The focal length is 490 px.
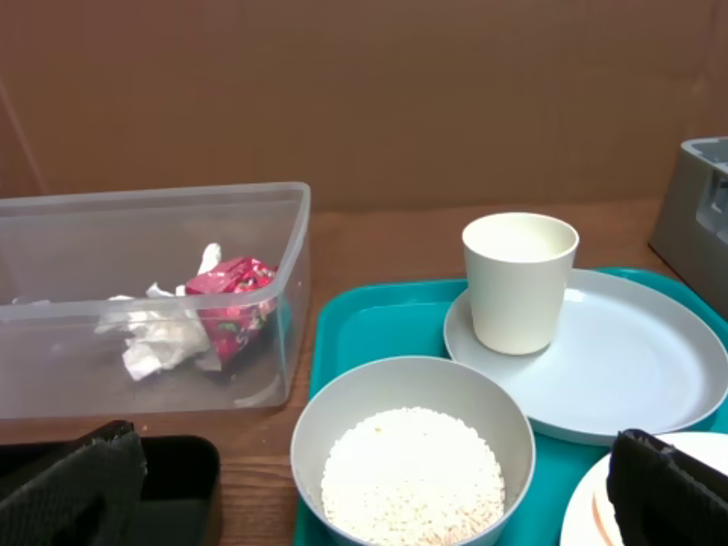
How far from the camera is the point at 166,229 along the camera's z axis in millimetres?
444

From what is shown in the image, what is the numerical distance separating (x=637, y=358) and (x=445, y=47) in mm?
376

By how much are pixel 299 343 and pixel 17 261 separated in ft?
0.96

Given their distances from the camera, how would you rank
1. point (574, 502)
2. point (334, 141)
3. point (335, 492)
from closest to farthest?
point (574, 502)
point (335, 492)
point (334, 141)

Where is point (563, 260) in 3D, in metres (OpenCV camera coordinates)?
(0.125, -0.008, 0.304)

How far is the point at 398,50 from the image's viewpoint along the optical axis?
0.54 metres

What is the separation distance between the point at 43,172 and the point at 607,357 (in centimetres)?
68.8

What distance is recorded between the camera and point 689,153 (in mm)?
429

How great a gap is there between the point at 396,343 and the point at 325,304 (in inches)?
3.52

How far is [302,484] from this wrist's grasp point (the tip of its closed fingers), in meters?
0.15

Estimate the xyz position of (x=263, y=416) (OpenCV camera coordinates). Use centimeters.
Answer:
(-6.8, 9.6, 33.2)

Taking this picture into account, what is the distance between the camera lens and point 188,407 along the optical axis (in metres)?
0.33

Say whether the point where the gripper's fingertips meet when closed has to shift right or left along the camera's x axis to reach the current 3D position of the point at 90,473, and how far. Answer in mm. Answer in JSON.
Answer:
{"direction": "left", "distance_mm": 46}

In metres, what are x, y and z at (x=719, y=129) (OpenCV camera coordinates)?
(0.413, -0.167, 0.556)

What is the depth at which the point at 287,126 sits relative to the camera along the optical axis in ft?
1.94

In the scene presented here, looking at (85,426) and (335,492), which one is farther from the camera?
(85,426)

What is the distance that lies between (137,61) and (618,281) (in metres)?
0.56

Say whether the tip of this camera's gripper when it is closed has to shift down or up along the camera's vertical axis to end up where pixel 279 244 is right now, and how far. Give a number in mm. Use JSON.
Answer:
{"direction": "up", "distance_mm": 59}

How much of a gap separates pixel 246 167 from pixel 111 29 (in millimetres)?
206

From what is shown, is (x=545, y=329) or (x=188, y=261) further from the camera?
(x=188, y=261)

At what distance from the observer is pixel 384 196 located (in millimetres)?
622

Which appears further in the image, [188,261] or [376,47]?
[376,47]

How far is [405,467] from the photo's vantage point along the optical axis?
10.60 inches

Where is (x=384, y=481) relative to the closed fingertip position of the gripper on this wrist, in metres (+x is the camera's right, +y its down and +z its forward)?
(0.009, 0.078, 0.168)

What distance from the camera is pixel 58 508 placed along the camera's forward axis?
72 mm

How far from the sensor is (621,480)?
9.1 centimetres

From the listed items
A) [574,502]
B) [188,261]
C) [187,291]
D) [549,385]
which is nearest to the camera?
[574,502]
